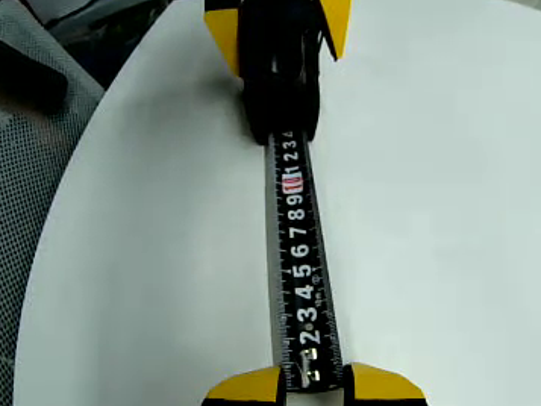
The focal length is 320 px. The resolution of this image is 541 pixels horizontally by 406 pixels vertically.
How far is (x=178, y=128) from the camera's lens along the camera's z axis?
0.730ft

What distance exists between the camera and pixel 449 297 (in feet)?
0.425

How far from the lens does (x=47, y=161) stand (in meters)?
0.232

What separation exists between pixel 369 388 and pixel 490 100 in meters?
0.230

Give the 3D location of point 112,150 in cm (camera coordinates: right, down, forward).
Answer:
(-12.1, -3.9, 22.1)

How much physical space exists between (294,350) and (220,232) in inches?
2.95

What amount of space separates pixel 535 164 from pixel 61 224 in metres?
0.327

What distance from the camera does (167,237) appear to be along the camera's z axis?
0.172m

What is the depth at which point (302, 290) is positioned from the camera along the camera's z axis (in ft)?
0.445

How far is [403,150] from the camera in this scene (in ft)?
0.595

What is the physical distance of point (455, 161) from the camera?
172mm

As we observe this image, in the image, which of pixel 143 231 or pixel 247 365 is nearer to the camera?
pixel 247 365

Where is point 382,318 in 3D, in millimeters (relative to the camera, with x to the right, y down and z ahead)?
(49, 52, 131)

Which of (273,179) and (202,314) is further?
(273,179)

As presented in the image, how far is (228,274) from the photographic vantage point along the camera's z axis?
0.154m

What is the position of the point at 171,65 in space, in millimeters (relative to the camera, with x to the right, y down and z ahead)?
(-99, -131, 282)

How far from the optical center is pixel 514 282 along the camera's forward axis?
12.5cm

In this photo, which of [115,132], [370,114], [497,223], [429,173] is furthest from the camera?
[115,132]

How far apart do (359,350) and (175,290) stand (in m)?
0.093

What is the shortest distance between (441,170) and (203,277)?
146 mm

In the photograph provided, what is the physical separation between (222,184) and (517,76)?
277 mm

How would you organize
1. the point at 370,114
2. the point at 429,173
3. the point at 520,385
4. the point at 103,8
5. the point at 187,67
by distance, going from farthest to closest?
the point at 103,8
the point at 187,67
the point at 370,114
the point at 429,173
the point at 520,385

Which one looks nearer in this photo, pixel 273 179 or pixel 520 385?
pixel 520 385
